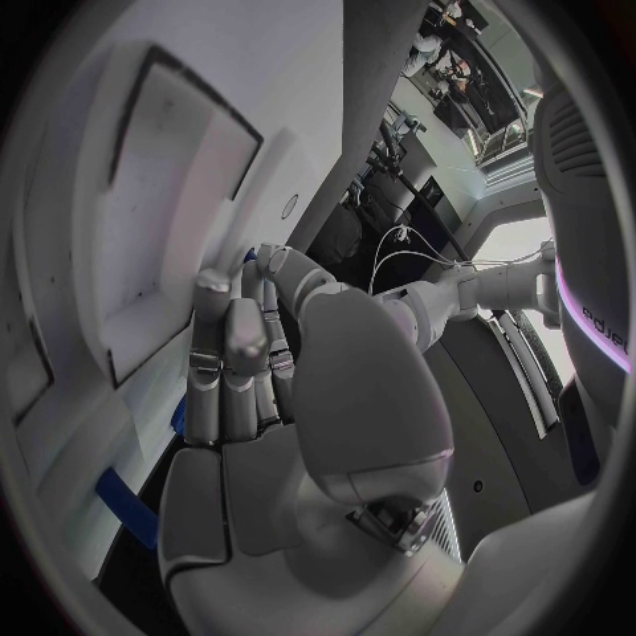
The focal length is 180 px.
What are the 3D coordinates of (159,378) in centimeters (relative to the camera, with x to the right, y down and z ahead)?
(-10.3, 3.3, 9.1)

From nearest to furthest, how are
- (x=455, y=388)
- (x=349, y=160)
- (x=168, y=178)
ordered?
(x=168, y=178) < (x=349, y=160) < (x=455, y=388)

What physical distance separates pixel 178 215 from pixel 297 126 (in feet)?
0.24

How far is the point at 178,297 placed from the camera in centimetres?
6.7

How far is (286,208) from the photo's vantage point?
0.14 m

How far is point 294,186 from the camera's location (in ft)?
0.42

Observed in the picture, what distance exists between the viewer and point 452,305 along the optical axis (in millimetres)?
345

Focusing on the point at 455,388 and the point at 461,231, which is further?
the point at 461,231

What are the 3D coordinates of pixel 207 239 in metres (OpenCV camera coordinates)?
(-0.045, -0.027, 0.066)

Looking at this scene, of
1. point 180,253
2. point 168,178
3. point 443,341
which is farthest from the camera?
point 443,341

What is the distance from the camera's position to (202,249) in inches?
2.61

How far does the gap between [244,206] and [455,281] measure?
18.81 inches

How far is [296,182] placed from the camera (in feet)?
0.41

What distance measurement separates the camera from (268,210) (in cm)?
10.9

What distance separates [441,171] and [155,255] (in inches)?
137.29

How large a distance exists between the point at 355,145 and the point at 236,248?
279mm

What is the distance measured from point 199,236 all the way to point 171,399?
0.14m

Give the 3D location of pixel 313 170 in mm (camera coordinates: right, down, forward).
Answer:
(0, -108, 143)

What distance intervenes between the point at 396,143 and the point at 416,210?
1513 millimetres

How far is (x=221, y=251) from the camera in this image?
84mm

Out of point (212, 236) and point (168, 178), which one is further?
point (212, 236)

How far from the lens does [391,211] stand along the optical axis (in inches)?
54.57

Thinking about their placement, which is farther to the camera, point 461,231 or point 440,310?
point 461,231
